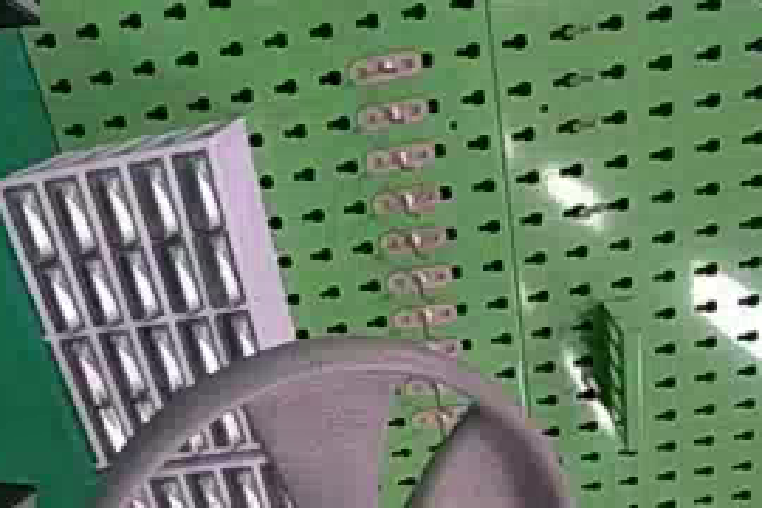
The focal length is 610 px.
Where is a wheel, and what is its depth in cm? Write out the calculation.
Location: (314, 388)
Opposite edges: (114, 462), (557, 462)
Span in pixels = 557 - 114 = 443 px
Physical span: about 23.5 cm
Depth = focal length * physical span / span in pixels = 610 * 23.5 / 443 = 32.4 cm
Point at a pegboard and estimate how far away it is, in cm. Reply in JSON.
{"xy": [670, 80], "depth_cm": 64.2}
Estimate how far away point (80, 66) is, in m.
0.663
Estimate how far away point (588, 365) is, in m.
0.769
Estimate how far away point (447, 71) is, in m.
0.650
